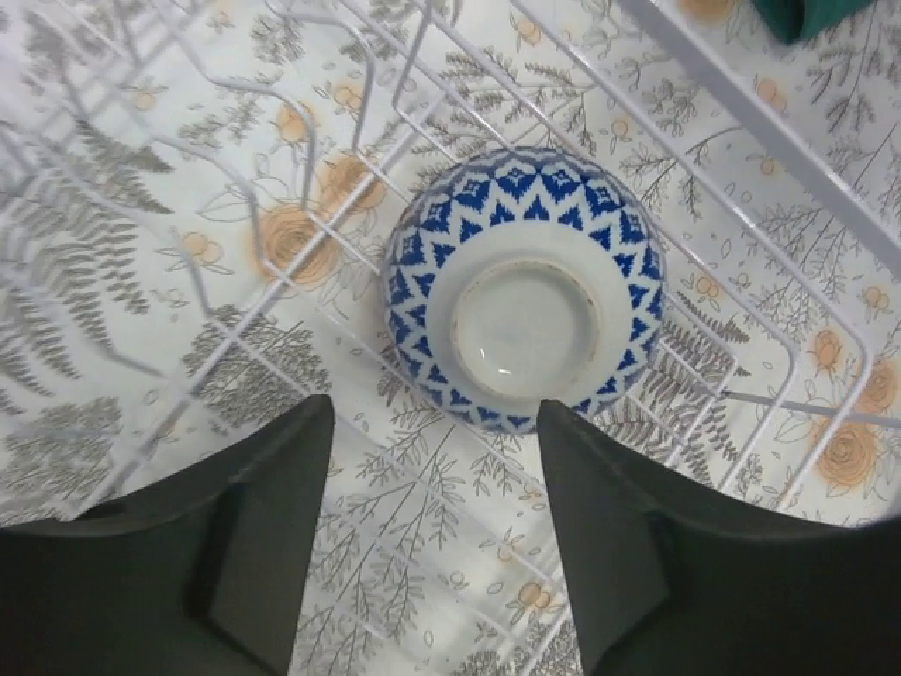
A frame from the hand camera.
Which way to the blue-and-white patterned bowl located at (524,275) from the tool tip, left or right?

right

What distance along the pointing axis separates the jaws from the blue-and-white patterned bowl? Spell it out.

forty-eight millimetres

